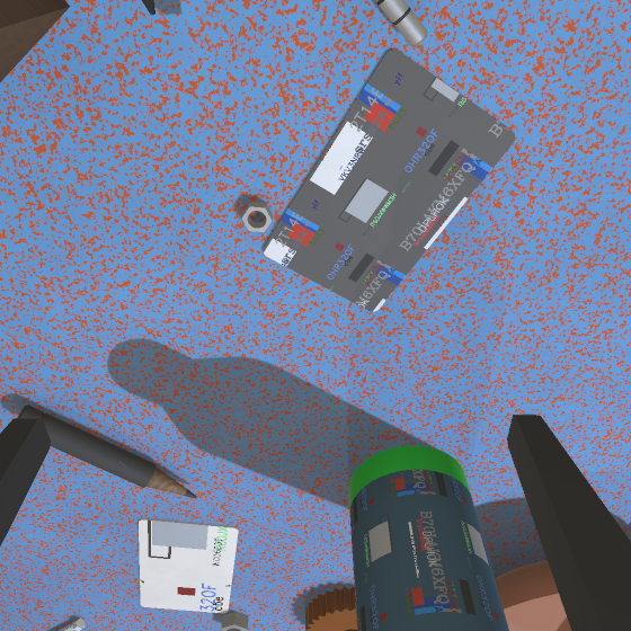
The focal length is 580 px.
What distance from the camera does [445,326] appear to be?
24.3 centimetres

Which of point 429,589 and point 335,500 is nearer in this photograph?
point 429,589

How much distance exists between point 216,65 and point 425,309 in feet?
0.398

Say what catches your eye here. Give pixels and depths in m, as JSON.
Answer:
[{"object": "nut", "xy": [257, 225], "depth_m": 0.214}, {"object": "bolt", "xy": [76, 625], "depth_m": 0.361}, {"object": "gear", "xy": [332, 612], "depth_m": 0.341}, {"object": "marker", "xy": [105, 454], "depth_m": 0.271}, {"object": "card", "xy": [387, 183], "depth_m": 0.207}]

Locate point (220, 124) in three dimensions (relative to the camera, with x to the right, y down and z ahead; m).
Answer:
(-0.032, -0.065, 0.196)

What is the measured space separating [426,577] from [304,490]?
9.0 centimetres

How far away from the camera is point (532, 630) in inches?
14.53

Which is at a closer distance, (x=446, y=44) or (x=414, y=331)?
(x=446, y=44)

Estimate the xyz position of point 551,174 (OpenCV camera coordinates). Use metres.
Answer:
(0.084, -0.051, 0.206)

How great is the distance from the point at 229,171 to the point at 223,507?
185 millimetres

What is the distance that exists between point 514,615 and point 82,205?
0.342m

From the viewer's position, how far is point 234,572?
340mm

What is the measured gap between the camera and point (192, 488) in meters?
0.299

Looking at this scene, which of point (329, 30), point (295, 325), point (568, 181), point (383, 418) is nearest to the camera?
point (329, 30)

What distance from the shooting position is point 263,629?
1.229ft

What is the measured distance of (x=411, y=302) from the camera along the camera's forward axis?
236 mm

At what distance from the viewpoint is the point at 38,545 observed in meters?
0.325

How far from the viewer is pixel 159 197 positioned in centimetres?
21.1
